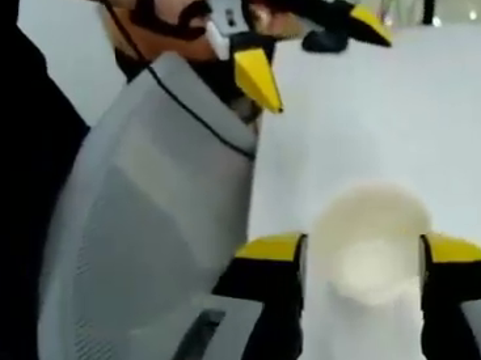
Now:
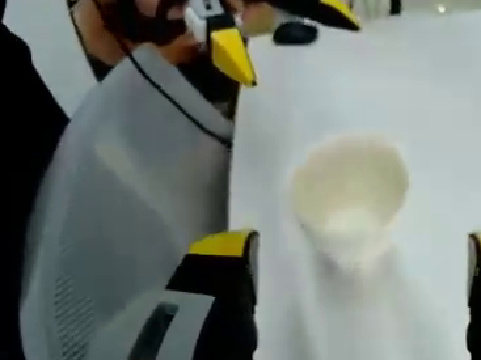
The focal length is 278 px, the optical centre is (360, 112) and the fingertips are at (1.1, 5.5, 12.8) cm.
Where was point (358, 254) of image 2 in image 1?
[378, 299]
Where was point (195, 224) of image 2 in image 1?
[215, 240]
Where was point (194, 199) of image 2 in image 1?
[214, 214]
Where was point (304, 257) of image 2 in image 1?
[324, 293]
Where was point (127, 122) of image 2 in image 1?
[150, 137]
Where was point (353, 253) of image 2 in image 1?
[372, 294]
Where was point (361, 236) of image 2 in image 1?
[379, 280]
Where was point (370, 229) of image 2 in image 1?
[389, 273]
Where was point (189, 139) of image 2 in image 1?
[211, 153]
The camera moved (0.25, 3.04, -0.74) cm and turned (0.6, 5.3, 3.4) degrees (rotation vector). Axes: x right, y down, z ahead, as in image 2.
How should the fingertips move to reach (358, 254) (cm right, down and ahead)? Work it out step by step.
Same point in image 1: (378, 299)
Lens distortion: too large to triangulate
Estimated depth ≈ 16.2 cm
Right of the camera ≈ -0.1 cm
Down from the camera ≈ 9.1 cm
Offset = (right, down, depth) - fingertips = (-0.1, 9.1, 16.2) - (1.1, 5.5, 12.8) = (-1.2, 3.6, 3.4) cm
Between the fingers? no
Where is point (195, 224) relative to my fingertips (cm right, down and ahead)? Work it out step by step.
Same point in image 1: (215, 240)
Lens distortion: too large to triangulate
Estimated depth ≈ 23.5 cm
Right of the camera ≈ -17.1 cm
Down from the camera ≈ 11.6 cm
Offset = (right, down, depth) - fingertips = (-17.1, 11.6, 23.5) - (1.1, 5.5, 12.8) = (-18.2, 6.1, 10.7) cm
Between the fingers? no
